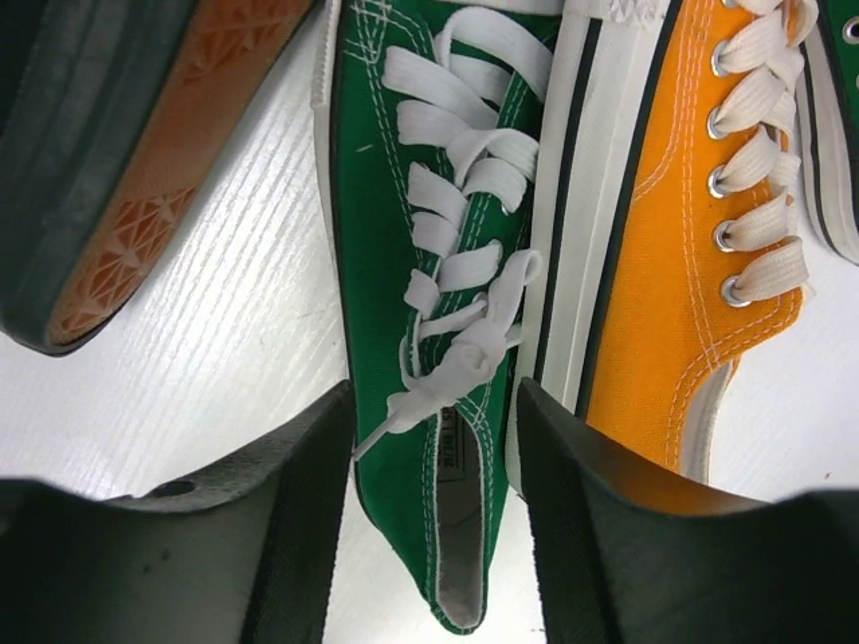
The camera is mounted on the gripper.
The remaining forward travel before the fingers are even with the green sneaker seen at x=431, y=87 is 2.7 in.
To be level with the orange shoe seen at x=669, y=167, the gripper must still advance 1.9 in.
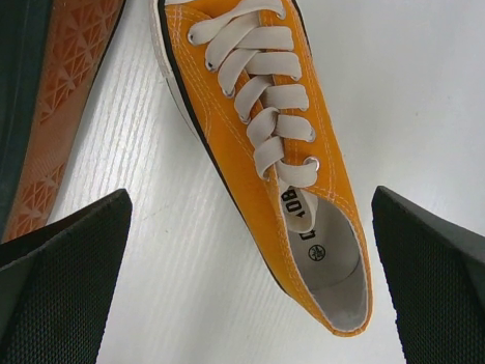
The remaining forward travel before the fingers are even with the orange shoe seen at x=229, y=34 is 3.9 in.
